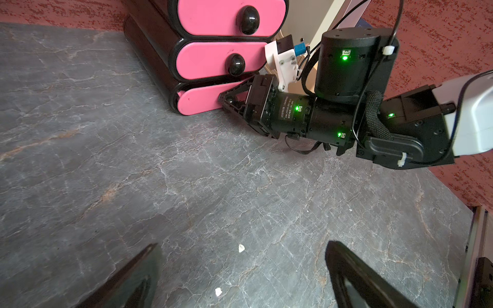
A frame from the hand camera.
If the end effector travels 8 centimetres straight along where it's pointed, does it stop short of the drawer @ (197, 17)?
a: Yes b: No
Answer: a
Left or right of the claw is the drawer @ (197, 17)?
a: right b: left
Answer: b
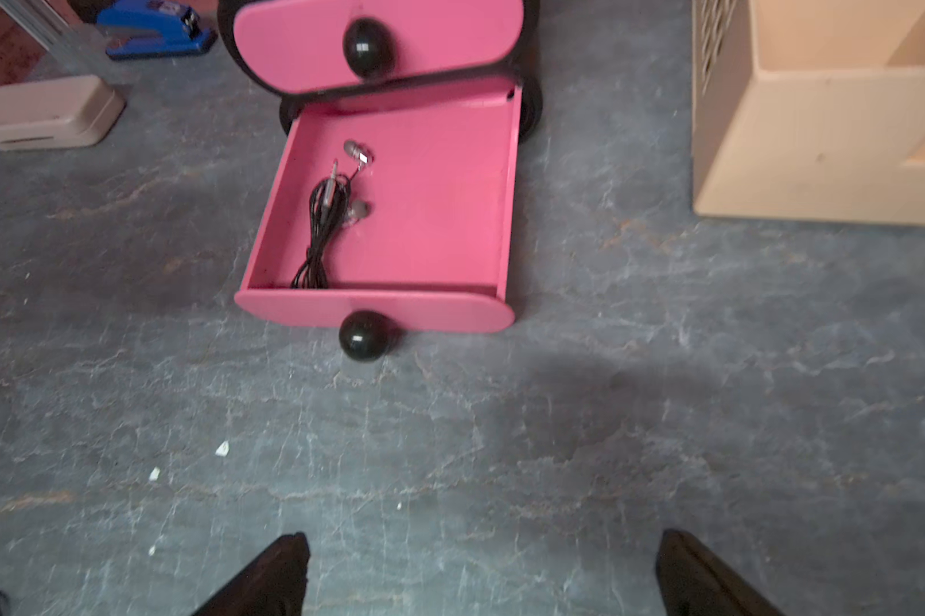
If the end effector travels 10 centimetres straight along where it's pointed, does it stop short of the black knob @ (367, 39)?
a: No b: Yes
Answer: b
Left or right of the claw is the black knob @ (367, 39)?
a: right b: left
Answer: b
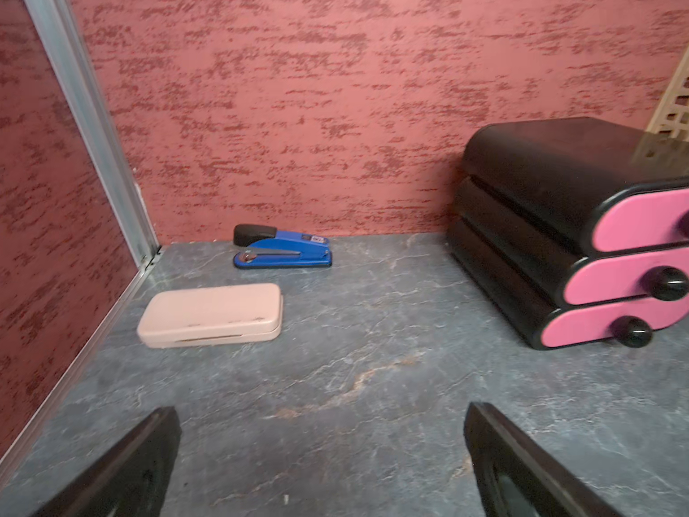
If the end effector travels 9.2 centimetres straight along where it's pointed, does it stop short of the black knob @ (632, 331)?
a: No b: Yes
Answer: b
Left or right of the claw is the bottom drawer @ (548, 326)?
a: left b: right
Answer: b
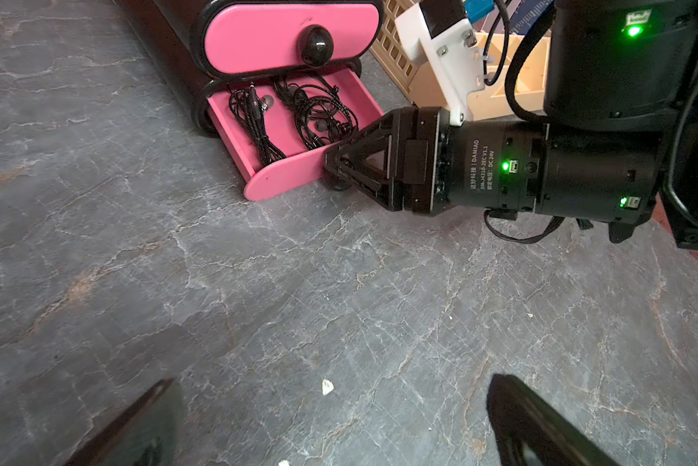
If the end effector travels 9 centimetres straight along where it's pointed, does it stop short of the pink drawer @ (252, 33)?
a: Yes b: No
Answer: a
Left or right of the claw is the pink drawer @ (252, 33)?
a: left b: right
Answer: a
